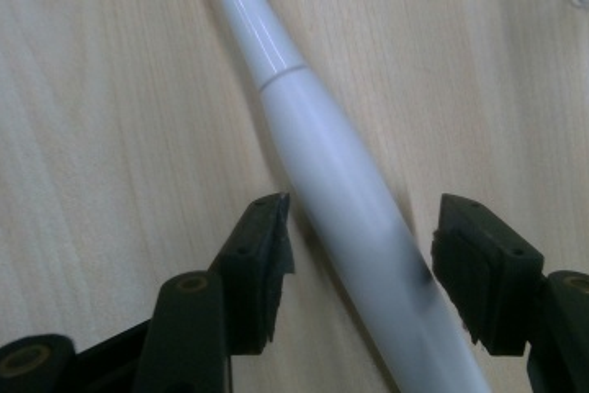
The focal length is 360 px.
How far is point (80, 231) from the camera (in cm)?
10.9
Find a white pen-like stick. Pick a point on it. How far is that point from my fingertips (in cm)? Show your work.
Where the fingertips would meet: at (357, 223), depth ≈ 11.2 cm
White pen-like stick: at (357, 223), depth ≈ 8.9 cm
Ahead = object depth − fingertip depth = 8.9 − 11.2 = -2.3 cm
Right of the fingertips ≈ -0.2 cm
Down from the fingertips ≈ -0.2 cm
Distance = √(ahead² + right² + down²) = √((-2.3)² + (-0.2)² + (-0.2)²) = 2.3 cm
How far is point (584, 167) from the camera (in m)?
0.131
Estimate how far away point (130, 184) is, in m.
0.110
